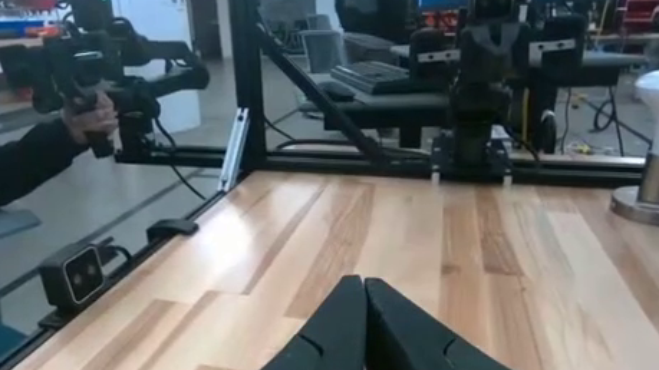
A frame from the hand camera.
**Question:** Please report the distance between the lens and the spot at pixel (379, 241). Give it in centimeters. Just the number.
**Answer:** 55.0

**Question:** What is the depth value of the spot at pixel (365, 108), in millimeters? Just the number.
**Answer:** 1044

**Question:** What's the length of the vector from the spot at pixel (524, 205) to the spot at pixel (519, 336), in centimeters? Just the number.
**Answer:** 30.7

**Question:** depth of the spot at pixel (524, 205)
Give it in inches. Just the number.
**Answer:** 25.6

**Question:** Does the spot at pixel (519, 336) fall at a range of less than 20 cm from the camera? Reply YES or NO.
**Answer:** NO.

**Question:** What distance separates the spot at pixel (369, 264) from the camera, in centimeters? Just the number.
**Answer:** 50.1

